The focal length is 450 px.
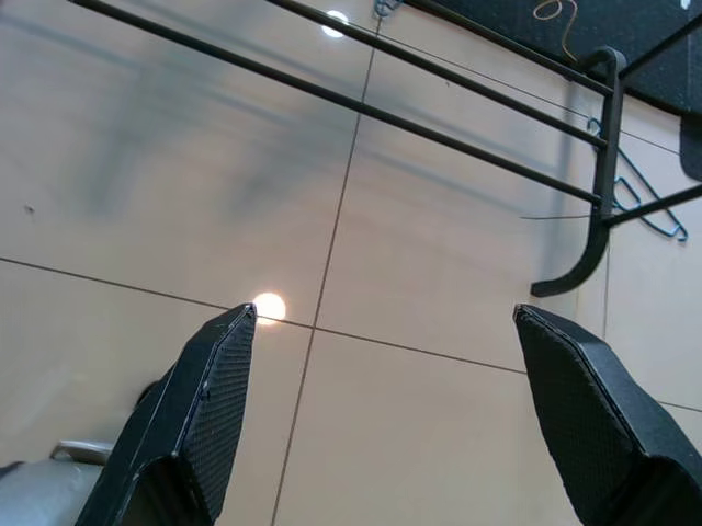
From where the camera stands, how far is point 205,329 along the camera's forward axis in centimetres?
9.5

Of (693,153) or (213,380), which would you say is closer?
(213,380)

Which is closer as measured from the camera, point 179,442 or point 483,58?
point 179,442

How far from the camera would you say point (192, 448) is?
0.231 ft

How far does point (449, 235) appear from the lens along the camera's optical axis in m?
0.802

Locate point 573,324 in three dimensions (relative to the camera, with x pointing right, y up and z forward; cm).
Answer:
(4.8, -1.5, 9.6)

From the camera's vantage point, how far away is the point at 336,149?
77.5 cm

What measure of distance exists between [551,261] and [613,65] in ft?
1.385

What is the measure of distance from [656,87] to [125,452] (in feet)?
4.186

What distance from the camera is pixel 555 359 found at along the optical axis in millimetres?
91

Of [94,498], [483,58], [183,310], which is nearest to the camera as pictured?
[94,498]

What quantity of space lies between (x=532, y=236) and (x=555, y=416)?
82.3 cm

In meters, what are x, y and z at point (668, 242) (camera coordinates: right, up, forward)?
(0.685, 0.027, 0.952)

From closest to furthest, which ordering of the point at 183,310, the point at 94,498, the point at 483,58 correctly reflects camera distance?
the point at 94,498 < the point at 183,310 < the point at 483,58

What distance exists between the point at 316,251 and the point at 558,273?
18.91 inches

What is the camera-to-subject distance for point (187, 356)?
0.277 feet

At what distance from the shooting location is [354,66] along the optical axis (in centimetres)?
81.6

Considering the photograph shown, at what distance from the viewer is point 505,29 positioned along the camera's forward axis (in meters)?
0.933

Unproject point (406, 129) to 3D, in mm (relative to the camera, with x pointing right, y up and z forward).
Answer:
(95, 216, 763)

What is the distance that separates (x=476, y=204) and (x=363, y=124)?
256 millimetres

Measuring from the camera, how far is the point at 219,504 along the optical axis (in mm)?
81

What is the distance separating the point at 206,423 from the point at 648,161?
1.138 metres

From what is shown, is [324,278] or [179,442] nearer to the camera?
[179,442]
